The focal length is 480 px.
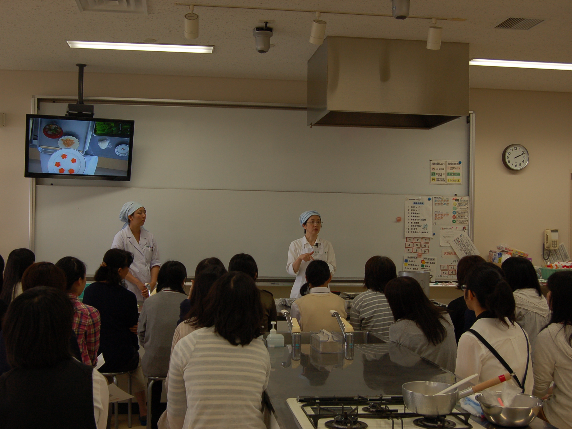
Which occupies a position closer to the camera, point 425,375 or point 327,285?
point 425,375

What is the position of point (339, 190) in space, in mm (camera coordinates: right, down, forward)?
(545, -246, 4920)

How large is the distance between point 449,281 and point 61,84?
4.34 m

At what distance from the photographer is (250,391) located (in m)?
1.69

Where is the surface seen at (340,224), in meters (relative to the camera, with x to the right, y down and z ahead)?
(0.54, 0.10, 4.89)

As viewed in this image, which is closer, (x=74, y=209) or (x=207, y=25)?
(x=207, y=25)

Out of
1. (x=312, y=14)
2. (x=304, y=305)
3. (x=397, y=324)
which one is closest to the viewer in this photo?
(x=397, y=324)

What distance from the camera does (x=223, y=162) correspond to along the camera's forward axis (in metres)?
4.76

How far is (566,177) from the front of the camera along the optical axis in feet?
17.6

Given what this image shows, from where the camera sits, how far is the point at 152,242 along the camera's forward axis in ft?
14.3

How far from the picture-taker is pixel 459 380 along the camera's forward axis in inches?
74.4

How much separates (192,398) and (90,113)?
3.47m

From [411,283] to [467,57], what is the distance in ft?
7.47

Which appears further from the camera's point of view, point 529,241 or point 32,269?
point 529,241

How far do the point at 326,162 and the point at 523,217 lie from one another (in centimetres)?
224

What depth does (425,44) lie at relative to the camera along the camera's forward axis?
12.2ft

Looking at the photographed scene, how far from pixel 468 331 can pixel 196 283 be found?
3.90 feet

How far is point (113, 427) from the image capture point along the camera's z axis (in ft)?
10.8

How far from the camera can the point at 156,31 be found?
362 centimetres

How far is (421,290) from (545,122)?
3.90 metres

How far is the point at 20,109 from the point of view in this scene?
14.9 feet

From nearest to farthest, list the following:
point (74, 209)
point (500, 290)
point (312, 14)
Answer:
point (500, 290), point (312, 14), point (74, 209)

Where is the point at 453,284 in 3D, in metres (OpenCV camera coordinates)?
(1.72, 0.72, 5.02)
